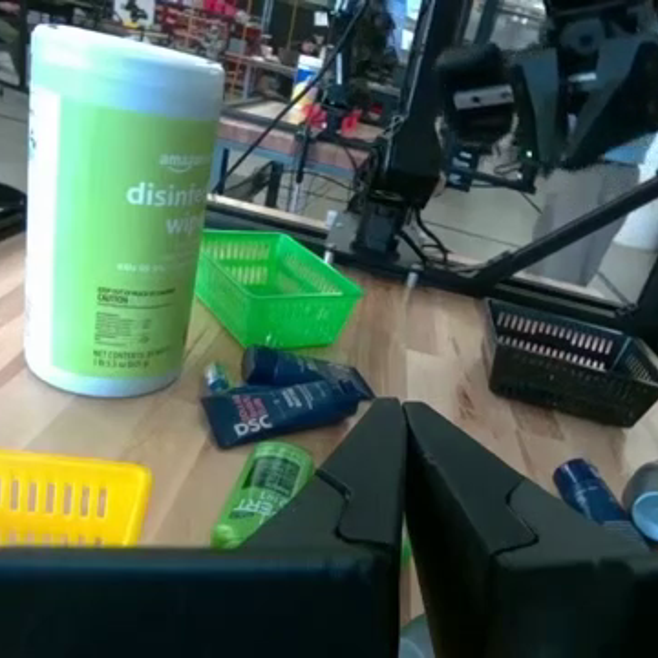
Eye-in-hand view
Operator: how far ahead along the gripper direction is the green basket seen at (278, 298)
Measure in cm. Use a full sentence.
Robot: Measured along the approach axis, the fingertips are short of the green basket seen at (278, 298) by 36.9 centimetres.
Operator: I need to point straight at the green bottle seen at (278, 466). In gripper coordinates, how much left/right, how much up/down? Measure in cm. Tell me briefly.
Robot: You'd move 4.8 centimetres to the left and 12.9 centimetres down.
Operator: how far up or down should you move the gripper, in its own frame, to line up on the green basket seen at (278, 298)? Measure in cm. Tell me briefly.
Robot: Move the gripper 8.2 centimetres down.
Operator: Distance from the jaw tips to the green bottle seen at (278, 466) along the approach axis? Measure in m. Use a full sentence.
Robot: The fingertips would draw level with the green bottle seen at (278, 466) after a forward move of 0.192 metres.
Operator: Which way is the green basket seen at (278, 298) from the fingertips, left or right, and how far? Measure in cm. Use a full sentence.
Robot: The off-center distance of the green basket seen at (278, 298) from the gripper centerline is 6.6 centimetres to the left.
